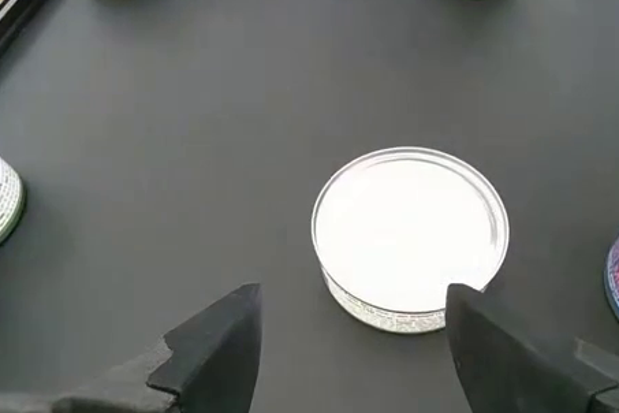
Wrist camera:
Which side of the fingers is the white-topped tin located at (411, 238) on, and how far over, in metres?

I'd say 0.033 m right.

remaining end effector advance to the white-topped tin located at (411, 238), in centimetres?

About 8.4 cm.

